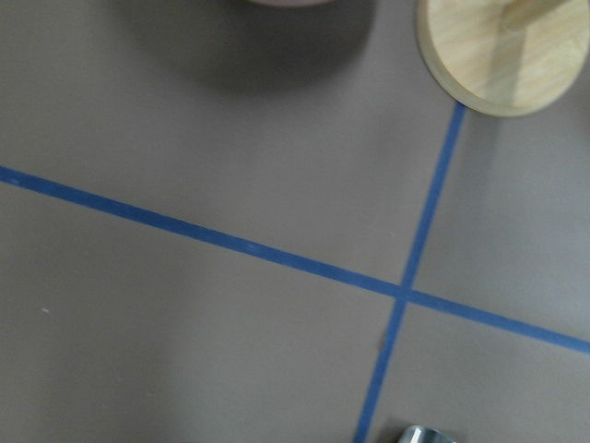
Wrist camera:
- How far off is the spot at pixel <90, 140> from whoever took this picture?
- 11.6 inches.
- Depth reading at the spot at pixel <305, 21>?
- 12.7 inches.
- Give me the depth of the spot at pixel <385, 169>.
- 13.0 inches.
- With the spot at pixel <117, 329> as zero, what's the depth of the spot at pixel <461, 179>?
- 1.8 inches.
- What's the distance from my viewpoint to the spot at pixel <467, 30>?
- 13.0 inches.
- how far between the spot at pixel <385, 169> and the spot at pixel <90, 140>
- 8.5 inches.
